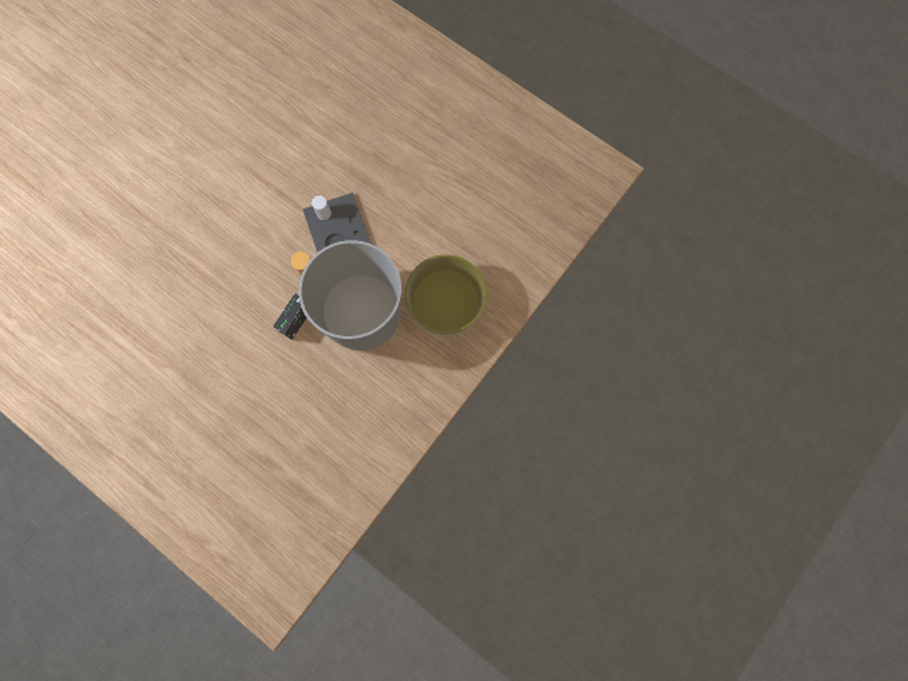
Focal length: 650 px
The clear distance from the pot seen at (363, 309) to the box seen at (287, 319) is 11mm.
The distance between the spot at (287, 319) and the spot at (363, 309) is 120mm.
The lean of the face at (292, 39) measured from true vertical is 90°.
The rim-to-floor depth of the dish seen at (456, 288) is 45mm.
